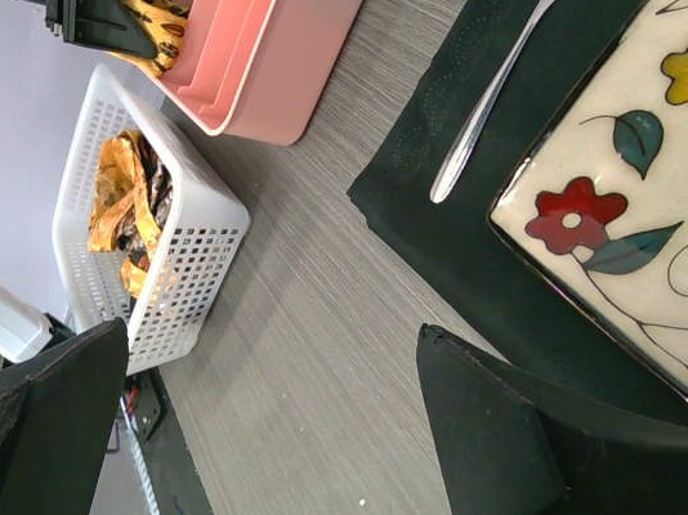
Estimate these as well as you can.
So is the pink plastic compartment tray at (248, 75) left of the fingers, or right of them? left
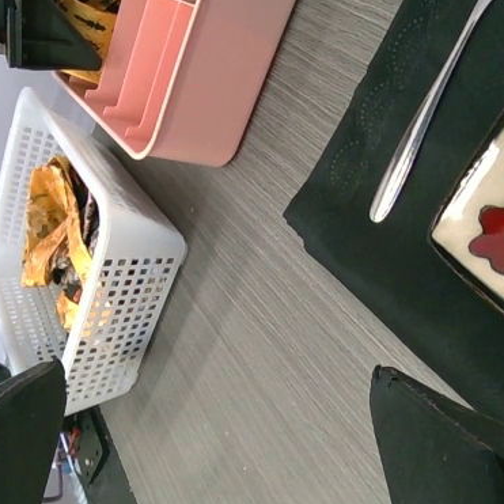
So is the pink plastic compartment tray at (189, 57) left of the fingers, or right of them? left
